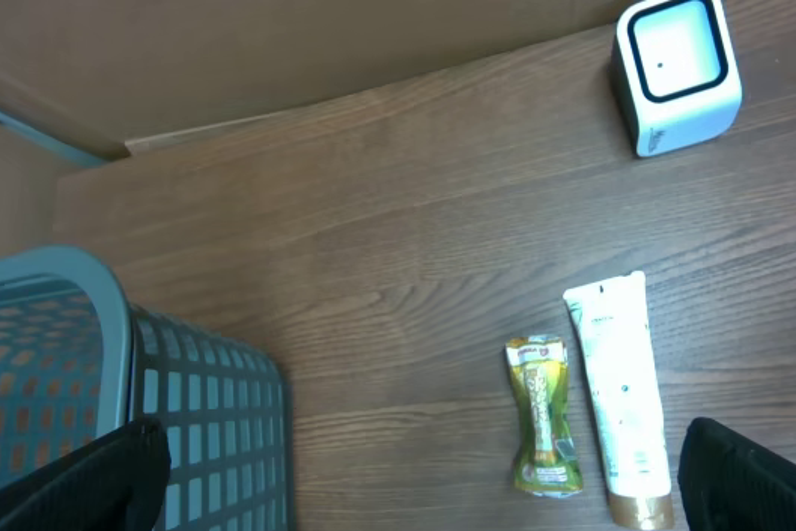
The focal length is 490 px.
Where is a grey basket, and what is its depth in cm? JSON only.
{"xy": [60, 361], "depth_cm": 48.9}
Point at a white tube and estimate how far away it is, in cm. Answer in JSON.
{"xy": [605, 303], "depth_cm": 44.6}
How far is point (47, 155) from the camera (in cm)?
71.3
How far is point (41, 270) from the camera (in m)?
0.29
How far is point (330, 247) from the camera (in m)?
0.56
